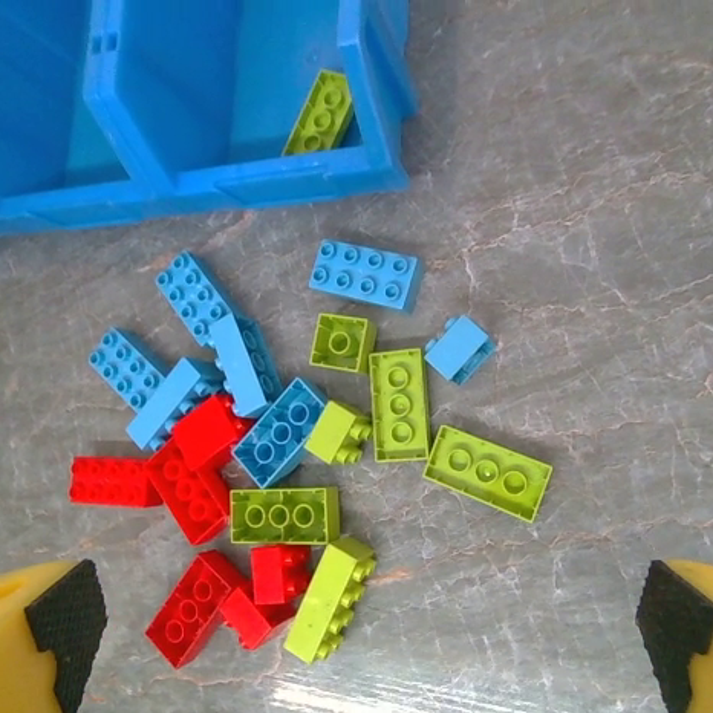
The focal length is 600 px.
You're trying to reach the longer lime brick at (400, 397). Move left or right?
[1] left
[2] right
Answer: [2]
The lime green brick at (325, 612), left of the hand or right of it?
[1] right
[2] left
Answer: [2]
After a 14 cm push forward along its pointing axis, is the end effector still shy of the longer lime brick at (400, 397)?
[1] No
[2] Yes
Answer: [2]
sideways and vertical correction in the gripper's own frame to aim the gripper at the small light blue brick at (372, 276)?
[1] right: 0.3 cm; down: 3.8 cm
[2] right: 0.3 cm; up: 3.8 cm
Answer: [1]
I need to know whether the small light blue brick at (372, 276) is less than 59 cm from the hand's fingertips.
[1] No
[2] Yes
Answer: [2]
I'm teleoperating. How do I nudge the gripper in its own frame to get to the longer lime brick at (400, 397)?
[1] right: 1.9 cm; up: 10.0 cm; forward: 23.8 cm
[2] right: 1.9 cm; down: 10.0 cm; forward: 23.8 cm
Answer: [2]
